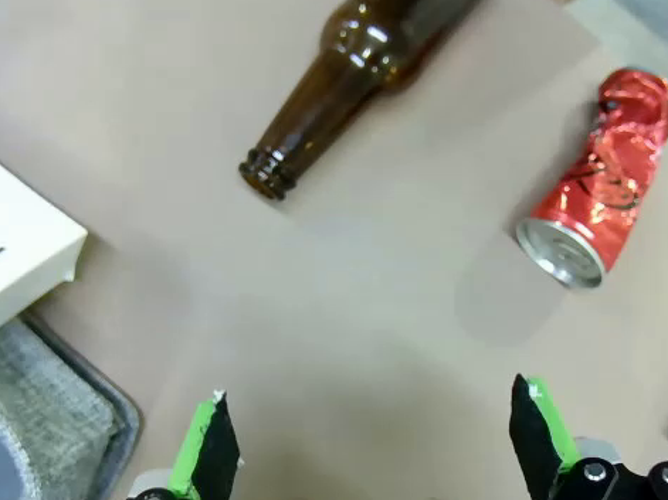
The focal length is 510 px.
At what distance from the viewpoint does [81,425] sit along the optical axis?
18.3 centimetres

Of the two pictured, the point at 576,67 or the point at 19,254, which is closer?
the point at 19,254

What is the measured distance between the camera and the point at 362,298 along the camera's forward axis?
254 millimetres

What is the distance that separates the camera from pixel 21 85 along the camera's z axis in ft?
0.835

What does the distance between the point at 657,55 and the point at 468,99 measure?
154.4 centimetres

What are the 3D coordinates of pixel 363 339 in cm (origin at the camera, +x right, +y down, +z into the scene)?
(1.4, 4.4, 25.0)

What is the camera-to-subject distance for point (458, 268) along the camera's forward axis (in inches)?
10.25

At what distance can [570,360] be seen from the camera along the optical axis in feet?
0.848

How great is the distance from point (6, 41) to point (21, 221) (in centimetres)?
15.0

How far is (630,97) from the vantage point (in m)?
0.245

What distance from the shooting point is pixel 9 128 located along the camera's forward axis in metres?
0.250

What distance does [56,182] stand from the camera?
248mm

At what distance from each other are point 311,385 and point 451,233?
0.346 ft

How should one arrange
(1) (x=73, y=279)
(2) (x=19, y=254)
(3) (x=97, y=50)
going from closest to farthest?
(2) (x=19, y=254)
(1) (x=73, y=279)
(3) (x=97, y=50)

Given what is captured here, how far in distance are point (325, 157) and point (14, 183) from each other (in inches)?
6.12

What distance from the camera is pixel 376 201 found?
26.2cm

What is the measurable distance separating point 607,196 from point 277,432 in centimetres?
19.9

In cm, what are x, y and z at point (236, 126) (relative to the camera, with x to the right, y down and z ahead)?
(-5.1, -6.4, 26.1)

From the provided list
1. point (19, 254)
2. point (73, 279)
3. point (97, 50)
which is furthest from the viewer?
point (97, 50)

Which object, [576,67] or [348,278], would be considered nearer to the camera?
[348,278]

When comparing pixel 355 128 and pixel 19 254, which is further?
pixel 355 128

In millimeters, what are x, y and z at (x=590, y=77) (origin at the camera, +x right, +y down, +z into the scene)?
(162, -112, 289)

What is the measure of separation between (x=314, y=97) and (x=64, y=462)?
18.4 cm
